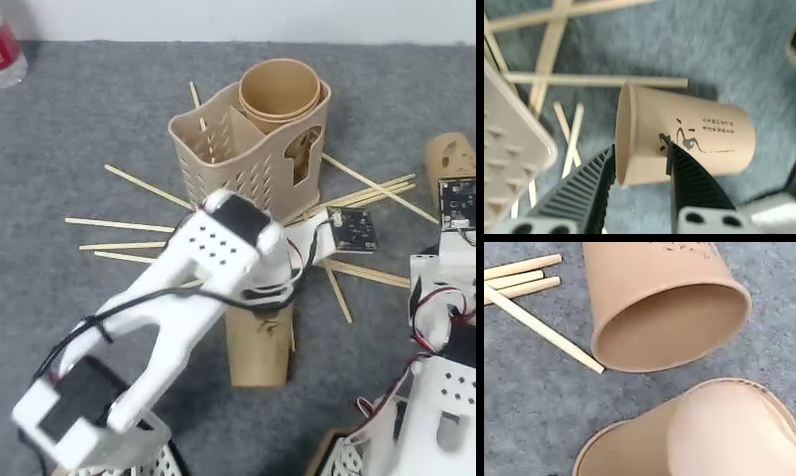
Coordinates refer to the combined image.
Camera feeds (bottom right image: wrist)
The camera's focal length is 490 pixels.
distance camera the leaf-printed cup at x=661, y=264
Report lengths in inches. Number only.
8
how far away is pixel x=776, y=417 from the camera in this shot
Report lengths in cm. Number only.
17
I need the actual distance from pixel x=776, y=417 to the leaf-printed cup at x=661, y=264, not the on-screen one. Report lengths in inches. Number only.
3
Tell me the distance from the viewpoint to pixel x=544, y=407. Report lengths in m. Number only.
0.23
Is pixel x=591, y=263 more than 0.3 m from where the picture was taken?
No.
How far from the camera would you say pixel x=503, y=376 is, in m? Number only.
0.23
